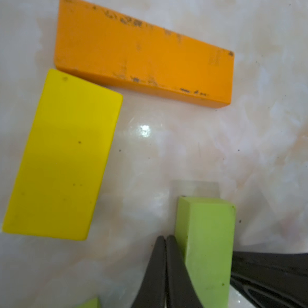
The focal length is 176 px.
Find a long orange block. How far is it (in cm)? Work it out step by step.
Position in the image: (143, 51)
Opposite edges: (57, 31), (231, 89)
Size in pixels = √((231 - 57)² + (89 - 31)²) = 183 px
Real size ≈ 8.5 cm
Depth = focal length × real size / size in pixels = 176 × 8.5 / 183 = 8.2 cm
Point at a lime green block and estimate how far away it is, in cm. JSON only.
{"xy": [206, 239], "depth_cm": 8.6}
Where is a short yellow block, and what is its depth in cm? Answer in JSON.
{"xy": [62, 157], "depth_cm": 6.9}
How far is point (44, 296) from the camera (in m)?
0.079
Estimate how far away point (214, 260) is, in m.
0.086
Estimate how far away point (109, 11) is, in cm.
7.6
